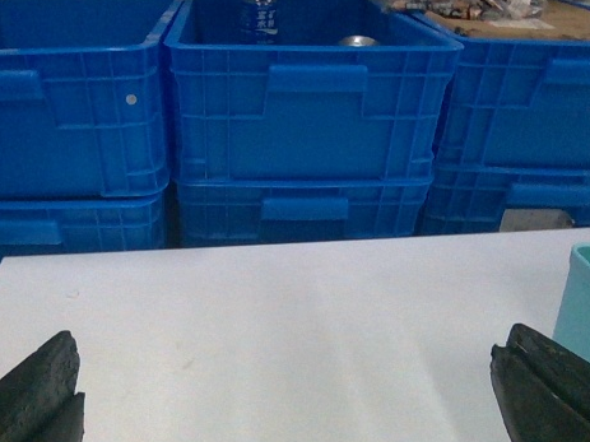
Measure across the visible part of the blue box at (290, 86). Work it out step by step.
Real span: about 29.3 cm
Edge pixels: (175, 86), (445, 86)
Span in the image = 445 - 175 = 270 px
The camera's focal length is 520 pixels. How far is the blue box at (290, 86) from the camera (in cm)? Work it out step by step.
Distance = focal length * real span / span in the image = 520 * 29.3 / 270 = 56.4 cm
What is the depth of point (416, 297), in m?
0.508
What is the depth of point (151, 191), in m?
0.557
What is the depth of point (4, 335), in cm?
45.9
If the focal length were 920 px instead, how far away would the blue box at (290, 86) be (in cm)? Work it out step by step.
Distance = focal length * real span / span in the image = 920 * 29.3 / 270 = 99.8 cm
